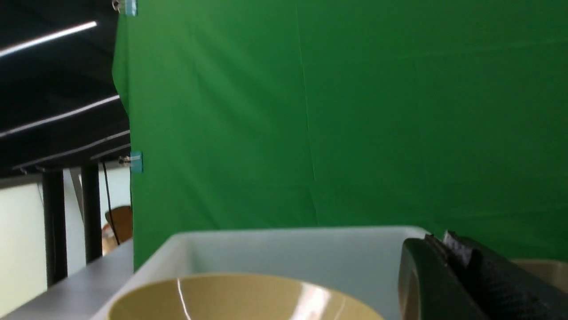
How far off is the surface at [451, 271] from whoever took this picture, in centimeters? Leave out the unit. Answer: 9.4
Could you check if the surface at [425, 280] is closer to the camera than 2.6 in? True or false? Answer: false
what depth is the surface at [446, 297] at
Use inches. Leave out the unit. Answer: 3.4
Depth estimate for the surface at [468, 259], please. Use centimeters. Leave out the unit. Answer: 9.9
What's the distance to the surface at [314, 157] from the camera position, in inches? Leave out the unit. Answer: 21.1
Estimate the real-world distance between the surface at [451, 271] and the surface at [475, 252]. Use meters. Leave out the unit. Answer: 0.013
